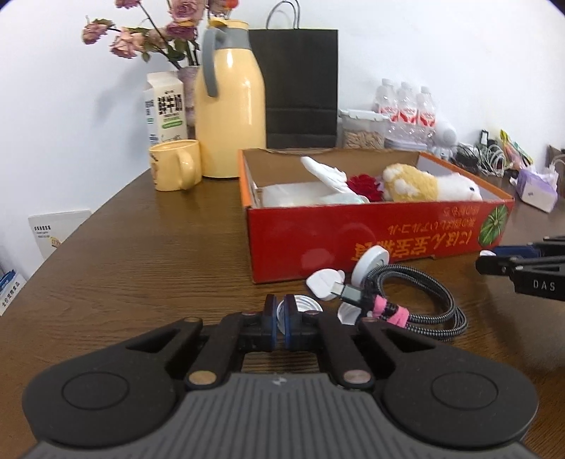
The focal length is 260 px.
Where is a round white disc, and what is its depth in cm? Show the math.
Pixel: (371, 263)
Edge pixels: (350, 280), (386, 249)
Size in pixels = sqrt((386 - 350)^2 + (280 - 249)^2) = 48 px
Real size: about 3.7 cm
Depth = focal length * real size / size in pixels = 260 * 3.7 / 48 = 20.0 cm
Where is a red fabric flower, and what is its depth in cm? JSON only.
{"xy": [364, 185], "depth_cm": 32.9}
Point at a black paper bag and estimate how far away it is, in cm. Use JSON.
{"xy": [300, 88], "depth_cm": 53.1}
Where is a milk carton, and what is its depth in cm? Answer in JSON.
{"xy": [166, 106], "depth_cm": 47.4}
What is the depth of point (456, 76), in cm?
57.7
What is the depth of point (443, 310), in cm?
18.6
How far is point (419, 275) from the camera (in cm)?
20.2
